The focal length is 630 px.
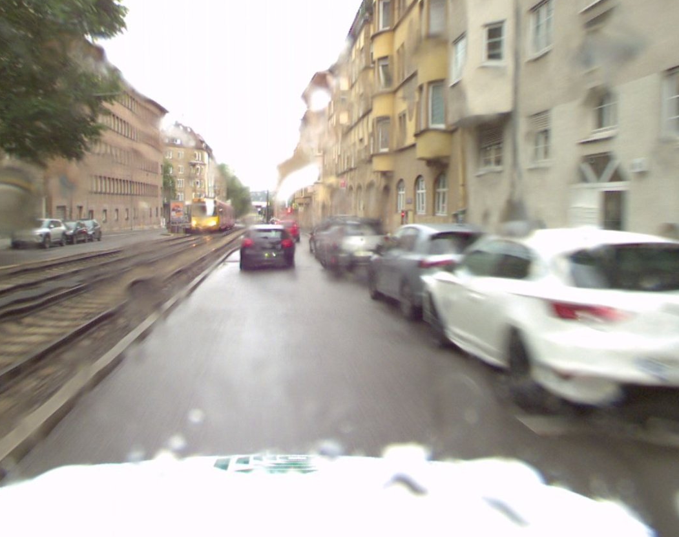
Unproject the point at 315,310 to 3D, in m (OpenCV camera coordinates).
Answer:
(-0.47, 0.67, 10.61)

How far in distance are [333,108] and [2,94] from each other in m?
42.4

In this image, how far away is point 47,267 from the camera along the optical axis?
61.7ft

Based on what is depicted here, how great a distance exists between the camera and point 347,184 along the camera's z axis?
170ft

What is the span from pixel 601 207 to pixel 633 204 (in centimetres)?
285

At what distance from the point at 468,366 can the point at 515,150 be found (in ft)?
38.6

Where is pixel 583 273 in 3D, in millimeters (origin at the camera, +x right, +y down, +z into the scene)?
(1792, 14, 5053)

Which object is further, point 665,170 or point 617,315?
point 665,170

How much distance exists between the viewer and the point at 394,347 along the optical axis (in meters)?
7.63

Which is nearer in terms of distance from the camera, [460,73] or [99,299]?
[99,299]

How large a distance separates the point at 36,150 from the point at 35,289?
50.3 feet

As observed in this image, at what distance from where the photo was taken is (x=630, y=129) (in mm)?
12197

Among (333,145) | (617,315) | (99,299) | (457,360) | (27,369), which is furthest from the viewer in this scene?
(333,145)

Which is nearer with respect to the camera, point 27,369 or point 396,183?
point 27,369

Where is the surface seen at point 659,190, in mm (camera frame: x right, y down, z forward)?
(5313, -1355, 11418)

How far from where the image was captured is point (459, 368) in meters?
6.77

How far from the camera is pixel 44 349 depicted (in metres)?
7.47

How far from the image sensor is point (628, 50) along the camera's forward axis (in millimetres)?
12147

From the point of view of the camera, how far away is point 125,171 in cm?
6875

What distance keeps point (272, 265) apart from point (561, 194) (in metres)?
8.20

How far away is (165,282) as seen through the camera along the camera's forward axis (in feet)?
48.7

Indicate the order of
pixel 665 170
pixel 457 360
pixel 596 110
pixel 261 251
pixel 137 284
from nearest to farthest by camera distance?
pixel 457 360 < pixel 665 170 < pixel 596 110 < pixel 137 284 < pixel 261 251

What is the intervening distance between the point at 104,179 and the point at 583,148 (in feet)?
182
